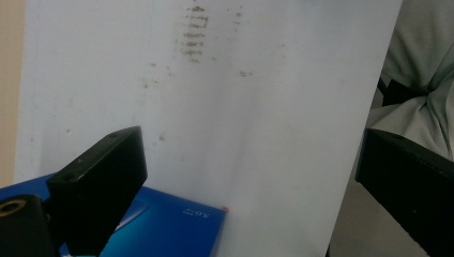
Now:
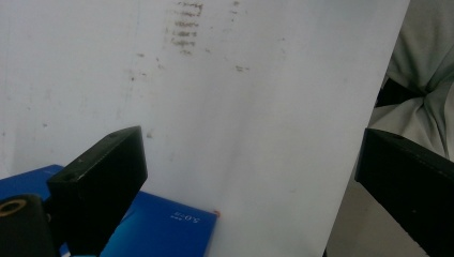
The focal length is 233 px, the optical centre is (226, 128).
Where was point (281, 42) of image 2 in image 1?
[281, 48]
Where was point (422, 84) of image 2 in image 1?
[424, 83]
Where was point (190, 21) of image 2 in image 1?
[197, 33]
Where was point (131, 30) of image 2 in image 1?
[144, 42]
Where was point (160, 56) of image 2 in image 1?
[170, 65]
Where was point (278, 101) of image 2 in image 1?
[280, 103]
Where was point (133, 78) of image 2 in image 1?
[146, 86]
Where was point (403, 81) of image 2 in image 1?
[405, 82]
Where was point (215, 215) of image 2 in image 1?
[224, 212]
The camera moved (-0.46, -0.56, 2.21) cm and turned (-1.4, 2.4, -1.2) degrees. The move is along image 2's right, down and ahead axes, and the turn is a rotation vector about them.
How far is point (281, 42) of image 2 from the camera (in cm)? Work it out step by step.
In image 1: (281, 48)
Lens distortion: small
With the camera's turn undone = (281, 48) rotated by (1.4, -2.4, 1.2) degrees = (273, 43)
Disparity in x = 273 − 281 = -8 px, too small to triangulate
Estimated depth ≈ 26.6 cm
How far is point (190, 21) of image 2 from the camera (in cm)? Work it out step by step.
In image 1: (197, 33)
Lens distortion: small
With the camera's turn undone = (197, 33) rotated by (1.4, -2.4, 1.2) degrees = (189, 25)
Disparity in y = 25 − 21 = 4 px, too small to triangulate
Estimated depth ≈ 27.7 cm
